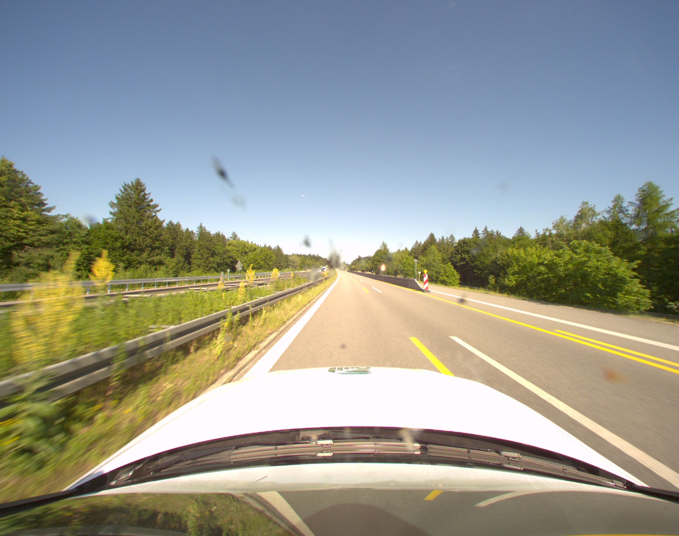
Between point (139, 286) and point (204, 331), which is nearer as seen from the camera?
point (204, 331)

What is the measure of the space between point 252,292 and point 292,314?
4.76ft

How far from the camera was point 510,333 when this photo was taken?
19.0ft

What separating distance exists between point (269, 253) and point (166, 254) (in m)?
25.6

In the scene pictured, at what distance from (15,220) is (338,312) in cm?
4243

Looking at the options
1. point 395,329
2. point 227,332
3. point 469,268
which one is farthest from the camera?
point 469,268

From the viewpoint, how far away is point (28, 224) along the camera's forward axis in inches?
1209

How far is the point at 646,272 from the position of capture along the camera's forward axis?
79.7 feet

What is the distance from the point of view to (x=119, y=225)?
37.8 m

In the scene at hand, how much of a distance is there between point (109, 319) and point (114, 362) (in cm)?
117

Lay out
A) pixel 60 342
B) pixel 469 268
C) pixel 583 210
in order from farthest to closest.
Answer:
pixel 469 268, pixel 583 210, pixel 60 342

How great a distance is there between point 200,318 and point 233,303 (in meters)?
1.34

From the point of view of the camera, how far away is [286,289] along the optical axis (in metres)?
11.6

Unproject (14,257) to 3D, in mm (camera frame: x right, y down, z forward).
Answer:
(-36164, -1205, 29798)

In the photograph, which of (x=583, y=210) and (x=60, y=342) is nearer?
(x=60, y=342)

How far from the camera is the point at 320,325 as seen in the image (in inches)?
284

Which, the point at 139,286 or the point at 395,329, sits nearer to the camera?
the point at 395,329

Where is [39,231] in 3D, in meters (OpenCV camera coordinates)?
(-34.78, -4.11, 30.97)

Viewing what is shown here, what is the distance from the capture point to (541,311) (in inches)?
339

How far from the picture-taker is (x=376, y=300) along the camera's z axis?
507 inches

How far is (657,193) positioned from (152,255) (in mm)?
63805

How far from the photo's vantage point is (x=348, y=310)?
9.97m

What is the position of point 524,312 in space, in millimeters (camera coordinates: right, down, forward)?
(6231, 1481, 8596)
